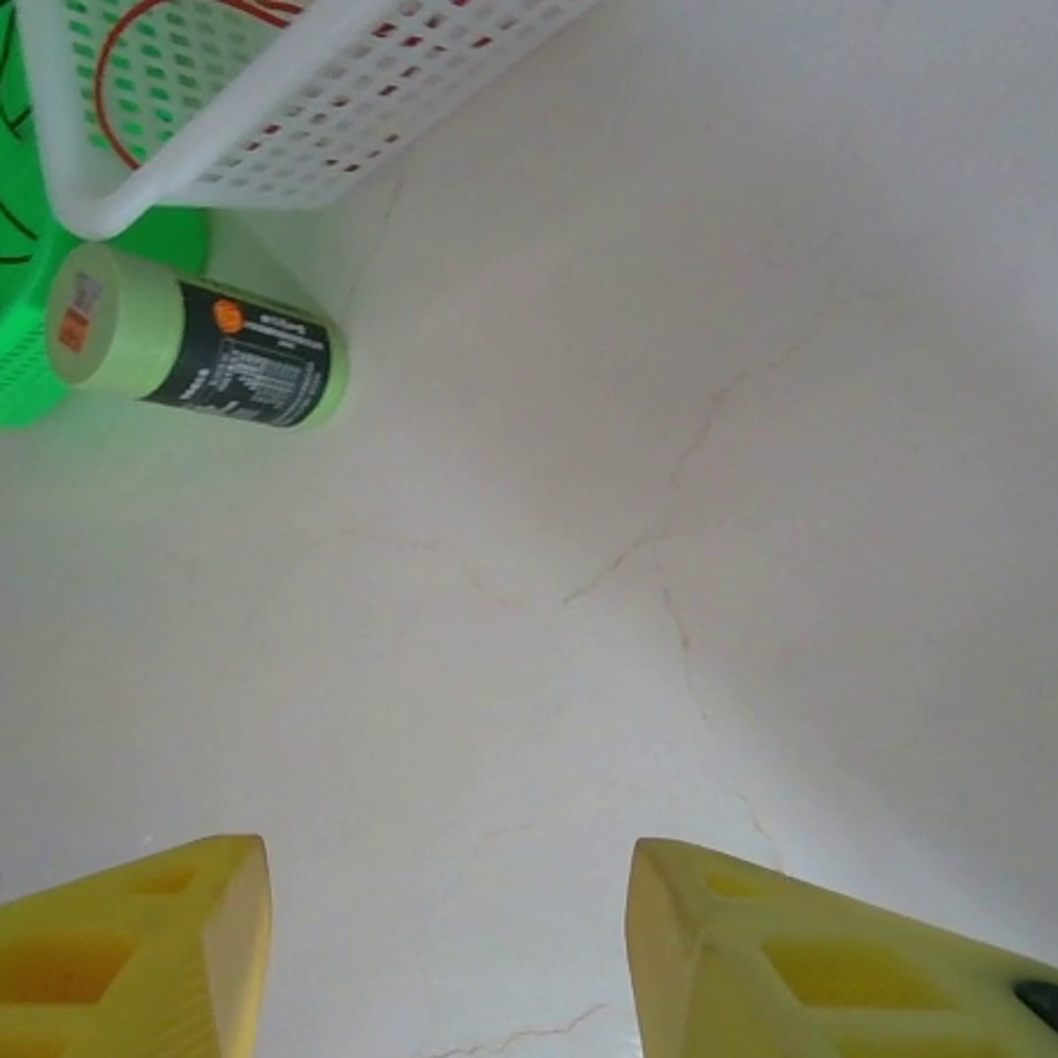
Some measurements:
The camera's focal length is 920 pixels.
Prompt: Is a finger opening of 0.03 m wide enough for the small bottle?
Response: no

Prompt: Give the horizontal direction the small bottle has to move in to be centred in the image.
Response: right

